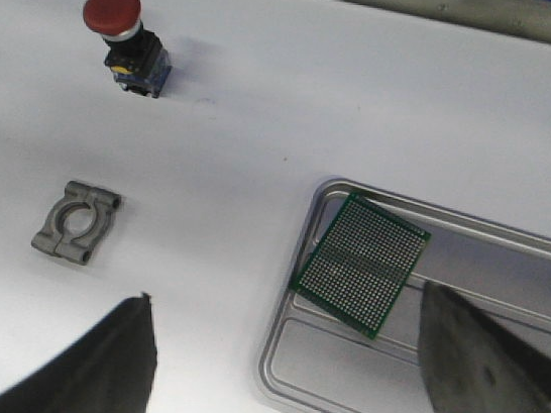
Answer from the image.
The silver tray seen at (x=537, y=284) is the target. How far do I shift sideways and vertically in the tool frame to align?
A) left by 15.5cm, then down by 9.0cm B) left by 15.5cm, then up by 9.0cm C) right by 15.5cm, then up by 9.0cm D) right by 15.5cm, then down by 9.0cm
D
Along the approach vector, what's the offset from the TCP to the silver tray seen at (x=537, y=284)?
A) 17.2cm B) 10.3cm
A
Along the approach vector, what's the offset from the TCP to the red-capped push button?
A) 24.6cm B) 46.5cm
A
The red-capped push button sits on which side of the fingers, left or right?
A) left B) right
A
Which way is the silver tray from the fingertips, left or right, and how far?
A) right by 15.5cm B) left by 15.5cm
A
